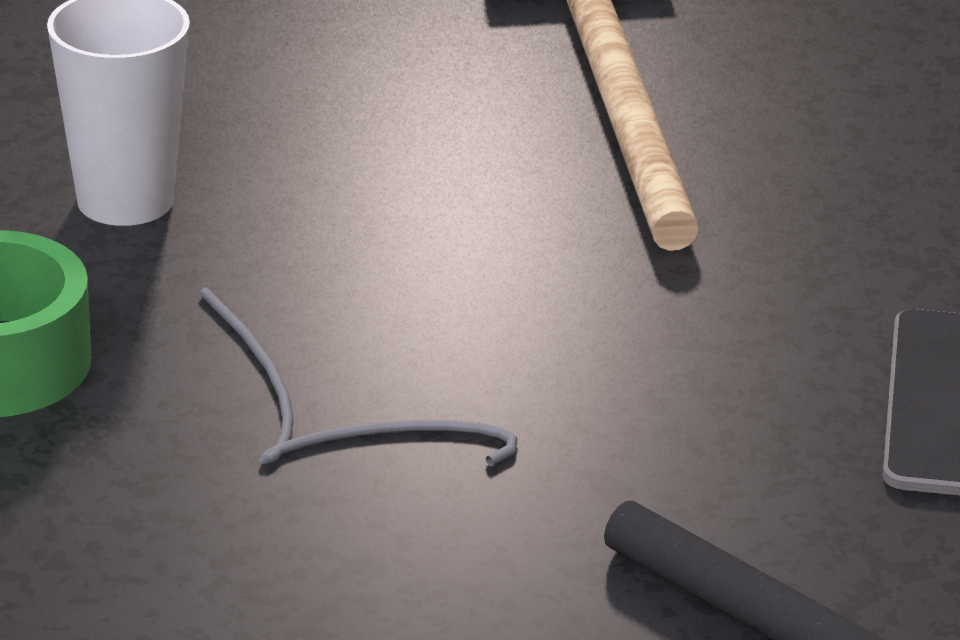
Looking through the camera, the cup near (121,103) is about 6.0 ft away.
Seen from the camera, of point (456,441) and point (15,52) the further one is point (15,52).
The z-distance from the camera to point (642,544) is 5.3 ft.
